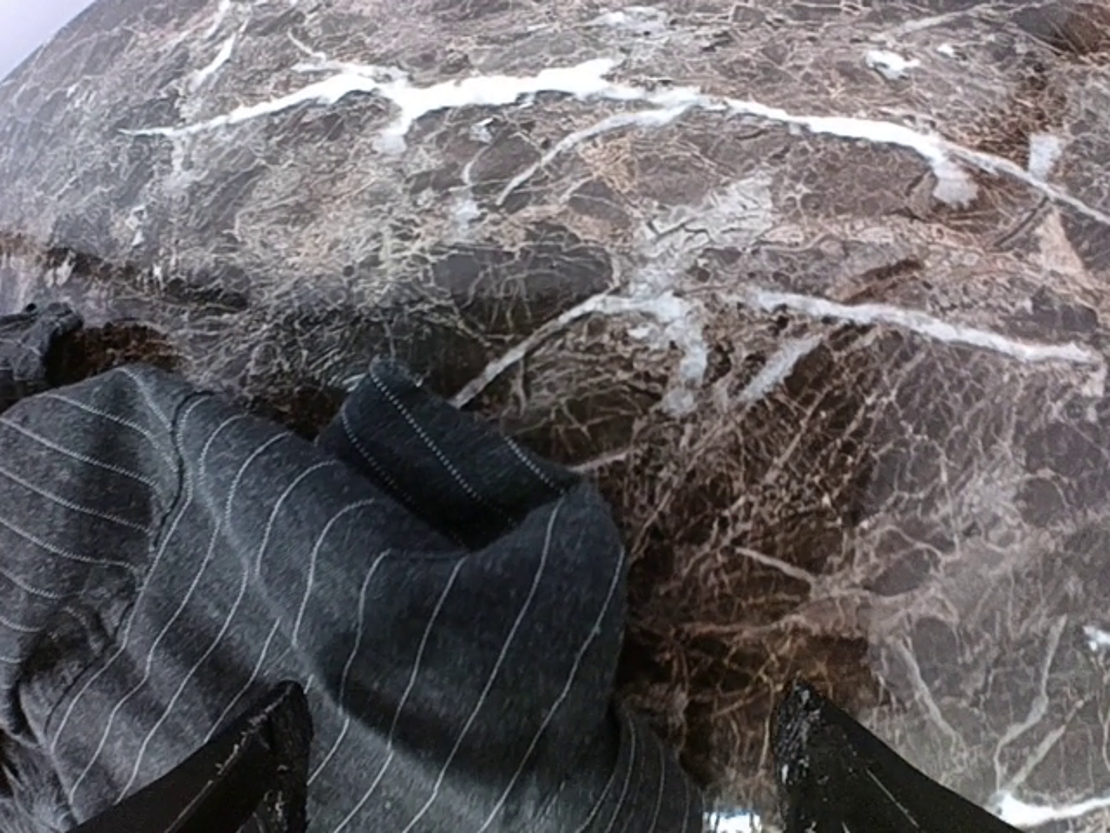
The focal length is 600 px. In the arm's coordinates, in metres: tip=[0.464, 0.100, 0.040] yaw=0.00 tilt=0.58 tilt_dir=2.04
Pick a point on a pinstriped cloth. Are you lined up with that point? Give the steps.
Pinstriped cloth: at (406, 564)
Where the gripper would land: (541, 719)
Gap right in the picture ≈ -0.020 m
Gap up in the picture ≈ 0.028 m
Picture right, in the arm's axes = (cos(yaw), sin(yaw)) = (cos(0.00), sin(0.00)) = (1.000, 0.000)
Picture up, in the arm's axes = (-sin(yaw), cos(yaw)) = (0.000, 1.000)
Move = gap right * picture right + gap up * picture up = -0.020 * (1.000, 0.000) + 0.028 * (0.000, 1.000) = (-0.020, 0.028) m
Target = tip + move = (0.464, 0.100) + (-0.020, 0.028) = (0.444, 0.128) m
Distance to move = sqrt((-0.020)^2 + 0.028^2) = 0.034 m
Lined up (within 0.02 m)? 0.034 >= 0.02, so no
